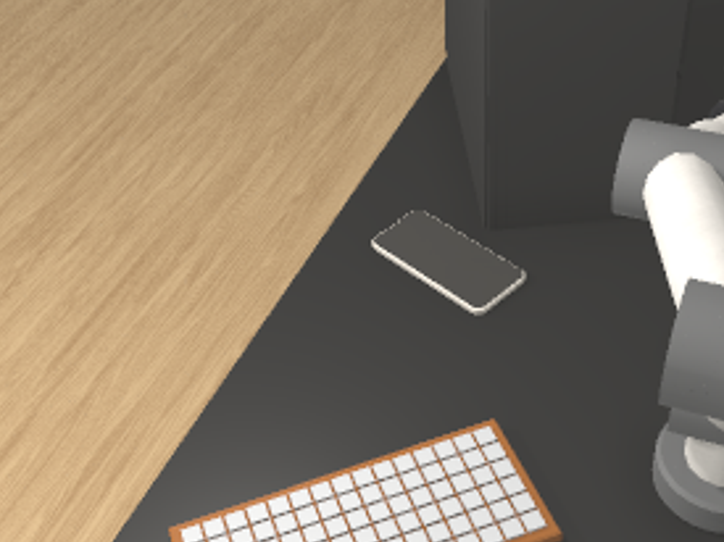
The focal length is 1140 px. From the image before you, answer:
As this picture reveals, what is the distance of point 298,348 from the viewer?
3.680 ft

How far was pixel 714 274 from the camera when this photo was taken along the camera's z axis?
29.85 inches

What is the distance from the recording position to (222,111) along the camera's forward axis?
2.53m

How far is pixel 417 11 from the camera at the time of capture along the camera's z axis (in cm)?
277.8

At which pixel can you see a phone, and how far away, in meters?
(448, 261), 1.185 meters

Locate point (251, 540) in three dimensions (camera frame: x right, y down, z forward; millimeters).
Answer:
(-91, 222, 946)

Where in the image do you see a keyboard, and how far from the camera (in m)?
[356, 540], 0.939 m

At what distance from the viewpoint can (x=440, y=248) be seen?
1.20 meters

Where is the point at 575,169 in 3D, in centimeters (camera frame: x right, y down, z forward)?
(22.0, -10.5, 117.8)

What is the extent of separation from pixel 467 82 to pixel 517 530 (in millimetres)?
526

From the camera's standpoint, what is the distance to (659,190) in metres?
0.91

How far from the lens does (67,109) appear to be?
2.58 meters

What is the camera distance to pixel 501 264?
3.861ft
